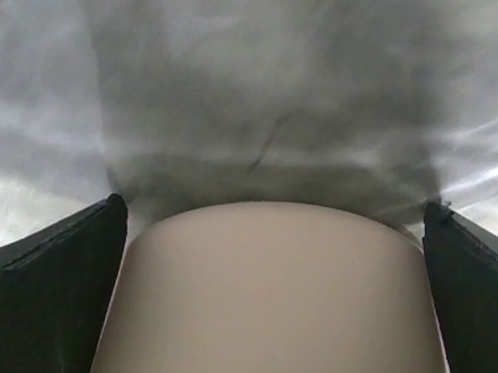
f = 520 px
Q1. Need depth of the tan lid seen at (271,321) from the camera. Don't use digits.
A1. One hundred eight millimetres

